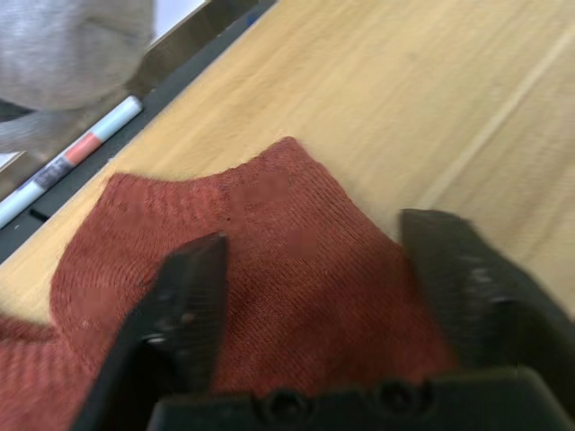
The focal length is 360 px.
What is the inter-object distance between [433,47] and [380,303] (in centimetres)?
10.7

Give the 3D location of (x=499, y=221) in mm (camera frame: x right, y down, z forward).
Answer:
(68, 3, 111)

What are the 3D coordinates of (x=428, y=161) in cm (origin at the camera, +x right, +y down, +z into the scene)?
(4.9, -1.8, 12.1)

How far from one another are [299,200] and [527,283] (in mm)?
64

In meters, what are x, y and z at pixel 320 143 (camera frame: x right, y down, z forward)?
(0.012, -0.025, 0.131)

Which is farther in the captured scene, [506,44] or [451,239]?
[506,44]

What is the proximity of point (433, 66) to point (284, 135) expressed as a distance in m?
0.064

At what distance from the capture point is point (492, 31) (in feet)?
0.446

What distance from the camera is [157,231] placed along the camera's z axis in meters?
0.112

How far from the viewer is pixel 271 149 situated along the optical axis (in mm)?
133

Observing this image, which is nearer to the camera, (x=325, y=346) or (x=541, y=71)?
(x=325, y=346)

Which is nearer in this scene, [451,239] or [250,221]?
[451,239]

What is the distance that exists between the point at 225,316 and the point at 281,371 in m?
0.021

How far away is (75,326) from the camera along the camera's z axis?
0.096 metres

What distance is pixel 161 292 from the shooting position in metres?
0.073

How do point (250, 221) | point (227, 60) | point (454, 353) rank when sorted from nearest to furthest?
point (454, 353) → point (250, 221) → point (227, 60)

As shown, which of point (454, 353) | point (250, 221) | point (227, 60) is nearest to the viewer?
point (454, 353)

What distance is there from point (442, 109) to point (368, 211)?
0.164ft

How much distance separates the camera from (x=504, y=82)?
0.419ft

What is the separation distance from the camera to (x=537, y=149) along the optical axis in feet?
0.380

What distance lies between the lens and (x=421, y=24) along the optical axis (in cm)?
14.4

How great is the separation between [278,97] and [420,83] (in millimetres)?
56

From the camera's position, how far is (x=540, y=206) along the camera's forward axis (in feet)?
0.359
